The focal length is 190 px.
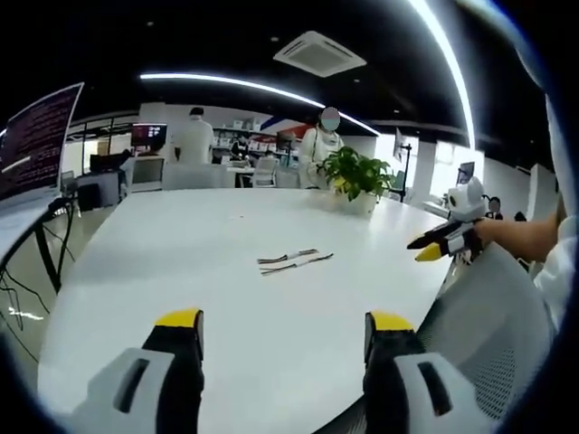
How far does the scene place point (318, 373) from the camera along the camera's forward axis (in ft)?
0.53

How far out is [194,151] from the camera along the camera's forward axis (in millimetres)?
2187

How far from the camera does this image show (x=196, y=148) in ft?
7.19

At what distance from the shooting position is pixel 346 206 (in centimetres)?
89.2

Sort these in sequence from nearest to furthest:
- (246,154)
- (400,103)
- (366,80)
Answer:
(366,80) < (400,103) < (246,154)

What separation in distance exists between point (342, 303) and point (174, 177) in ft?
3.89

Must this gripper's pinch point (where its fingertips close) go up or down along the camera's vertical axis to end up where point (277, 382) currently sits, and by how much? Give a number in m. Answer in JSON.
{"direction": "down", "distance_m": 0.112}

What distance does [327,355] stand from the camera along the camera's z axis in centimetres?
18.6

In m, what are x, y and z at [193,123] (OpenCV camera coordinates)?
(-1.243, -1.346, 2.060)

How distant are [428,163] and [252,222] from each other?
5.86m

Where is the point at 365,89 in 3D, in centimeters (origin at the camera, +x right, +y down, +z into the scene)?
(163.2, -277.8, 296.3)

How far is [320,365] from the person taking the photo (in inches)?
6.75

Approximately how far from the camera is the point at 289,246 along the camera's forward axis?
1.548 feet

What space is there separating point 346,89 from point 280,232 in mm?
4126

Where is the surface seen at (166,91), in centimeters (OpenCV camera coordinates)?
(-317.1, -352.2, 337.5)

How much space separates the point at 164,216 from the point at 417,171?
6.04 metres

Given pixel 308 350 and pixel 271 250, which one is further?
pixel 271 250

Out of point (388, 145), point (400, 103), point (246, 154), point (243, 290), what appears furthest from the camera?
point (388, 145)

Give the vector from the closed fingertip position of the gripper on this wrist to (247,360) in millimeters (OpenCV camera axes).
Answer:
(-41, 100, 46)

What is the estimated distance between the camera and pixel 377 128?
506.4cm

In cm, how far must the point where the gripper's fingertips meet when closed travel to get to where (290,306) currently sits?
16.2

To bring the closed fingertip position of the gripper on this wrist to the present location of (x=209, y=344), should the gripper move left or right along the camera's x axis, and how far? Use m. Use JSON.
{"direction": "left", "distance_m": 0.089}

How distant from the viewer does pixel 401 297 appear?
300 mm

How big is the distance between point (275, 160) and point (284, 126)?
345.3cm

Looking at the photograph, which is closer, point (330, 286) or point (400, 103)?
point (330, 286)

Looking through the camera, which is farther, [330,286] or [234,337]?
[330,286]

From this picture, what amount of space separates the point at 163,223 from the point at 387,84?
3969 millimetres
